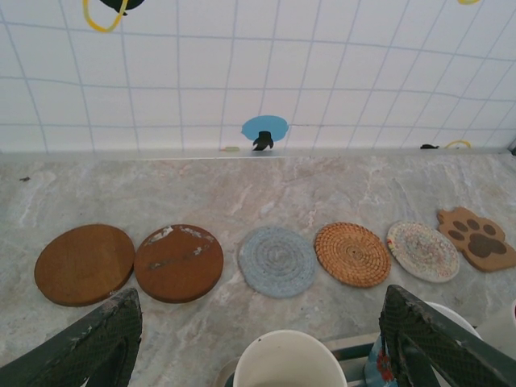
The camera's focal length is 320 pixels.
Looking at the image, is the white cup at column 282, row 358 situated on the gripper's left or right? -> right
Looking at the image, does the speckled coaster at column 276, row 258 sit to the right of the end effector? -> Yep
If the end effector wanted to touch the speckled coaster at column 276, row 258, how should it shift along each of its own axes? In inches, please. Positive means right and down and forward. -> [0.9, 7.6, 10.4]
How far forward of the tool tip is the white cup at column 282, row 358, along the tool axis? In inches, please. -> 4.1
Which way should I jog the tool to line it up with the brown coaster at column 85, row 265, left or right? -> left
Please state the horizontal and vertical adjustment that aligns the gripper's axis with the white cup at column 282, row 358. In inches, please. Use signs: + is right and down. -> [0.8, 6.8]
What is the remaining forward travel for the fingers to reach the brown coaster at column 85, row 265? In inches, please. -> 8.6
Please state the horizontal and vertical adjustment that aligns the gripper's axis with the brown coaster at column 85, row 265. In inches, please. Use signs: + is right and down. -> [-8.1, 6.7]
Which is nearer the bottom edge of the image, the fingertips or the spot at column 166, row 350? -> The spot at column 166, row 350
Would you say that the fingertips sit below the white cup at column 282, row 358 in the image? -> Nope
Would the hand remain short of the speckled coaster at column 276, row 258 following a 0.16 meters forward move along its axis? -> Yep
